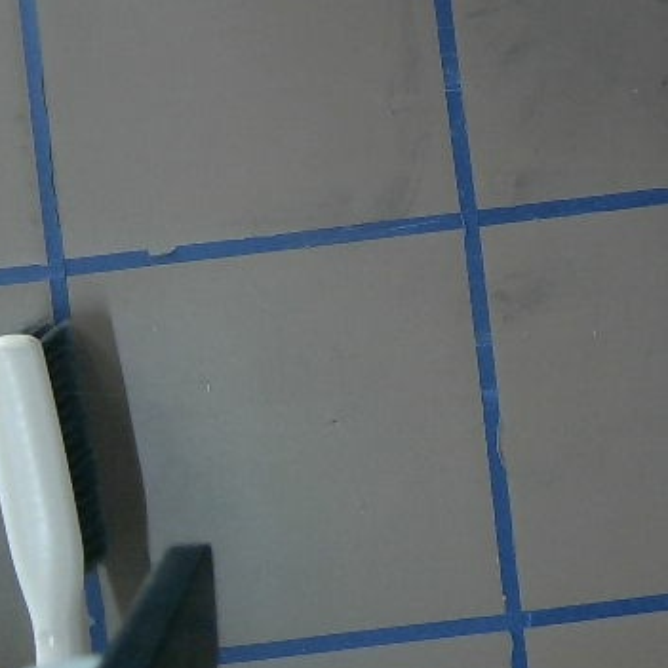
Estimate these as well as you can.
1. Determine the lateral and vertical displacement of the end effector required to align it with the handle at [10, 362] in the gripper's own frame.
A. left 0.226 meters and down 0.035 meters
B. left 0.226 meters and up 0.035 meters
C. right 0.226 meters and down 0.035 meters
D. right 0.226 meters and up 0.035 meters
A.
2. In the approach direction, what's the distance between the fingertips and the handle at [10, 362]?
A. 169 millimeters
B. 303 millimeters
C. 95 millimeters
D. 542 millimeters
B.
